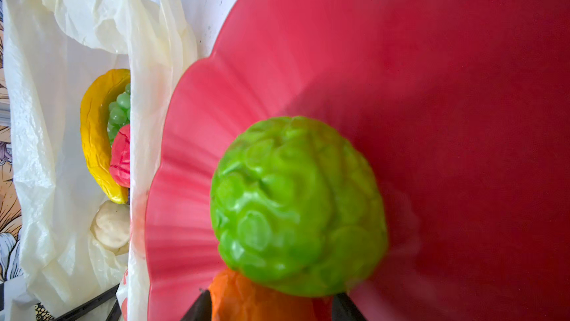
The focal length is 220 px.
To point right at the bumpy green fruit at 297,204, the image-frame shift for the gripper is up.
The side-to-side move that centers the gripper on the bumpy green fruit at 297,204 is 10 millimetres right.
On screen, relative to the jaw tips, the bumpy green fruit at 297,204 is higher.
